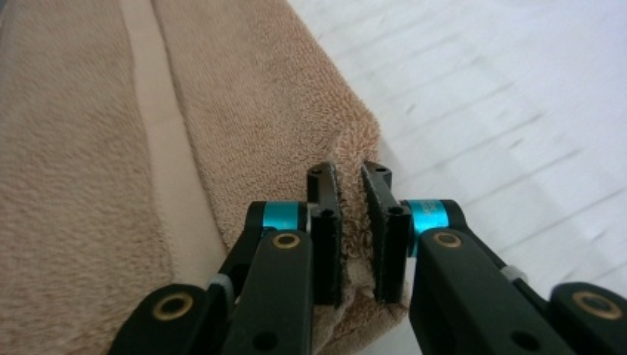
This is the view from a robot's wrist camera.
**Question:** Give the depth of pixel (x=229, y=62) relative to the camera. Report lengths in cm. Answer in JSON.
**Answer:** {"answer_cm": 17.4}

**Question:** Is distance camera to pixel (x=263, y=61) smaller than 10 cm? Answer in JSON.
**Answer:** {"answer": false}

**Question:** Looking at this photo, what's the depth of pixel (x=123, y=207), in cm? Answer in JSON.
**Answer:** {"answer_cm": 13.0}

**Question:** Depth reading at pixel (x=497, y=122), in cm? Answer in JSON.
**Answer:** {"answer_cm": 13.6}

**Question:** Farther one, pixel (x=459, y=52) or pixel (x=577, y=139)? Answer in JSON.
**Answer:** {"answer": "pixel (x=459, y=52)"}

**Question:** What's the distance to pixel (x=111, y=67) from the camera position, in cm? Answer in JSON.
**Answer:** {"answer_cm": 18.4}

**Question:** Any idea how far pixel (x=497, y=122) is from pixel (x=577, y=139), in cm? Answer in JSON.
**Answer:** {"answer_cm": 3.0}

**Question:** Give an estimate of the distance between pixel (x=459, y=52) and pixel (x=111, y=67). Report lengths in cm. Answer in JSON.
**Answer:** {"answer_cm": 19.0}

